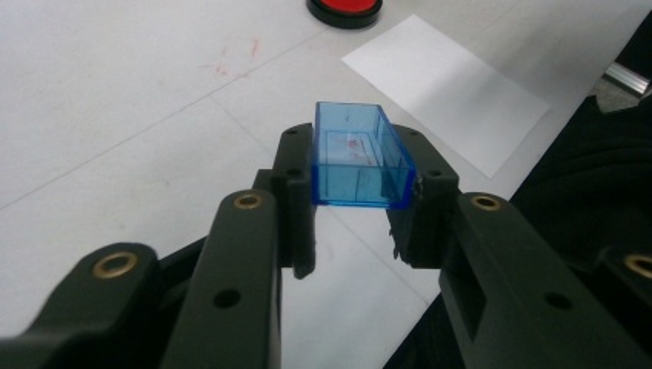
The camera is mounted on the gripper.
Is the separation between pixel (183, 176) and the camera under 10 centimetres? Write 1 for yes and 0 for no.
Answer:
0
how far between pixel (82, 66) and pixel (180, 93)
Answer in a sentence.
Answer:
In the real scene, pixel (82, 66) and pixel (180, 93) are separated by 7.2 centimetres, point to point.
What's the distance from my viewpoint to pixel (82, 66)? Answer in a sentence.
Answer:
From where the picture was taken, pixel (82, 66) is about 23.3 centimetres away.
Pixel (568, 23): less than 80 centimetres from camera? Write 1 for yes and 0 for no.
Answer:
1
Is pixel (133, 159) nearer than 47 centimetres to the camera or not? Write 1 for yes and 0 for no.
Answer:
1
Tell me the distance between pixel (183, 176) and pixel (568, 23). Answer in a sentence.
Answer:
As the crow flies, pixel (183, 176) to pixel (568, 23) is 40.1 centimetres.
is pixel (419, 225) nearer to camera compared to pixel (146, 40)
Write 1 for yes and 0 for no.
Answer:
1
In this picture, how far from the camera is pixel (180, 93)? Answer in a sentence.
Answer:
The camera's distance to pixel (180, 93) comes out to 23.4 centimetres.
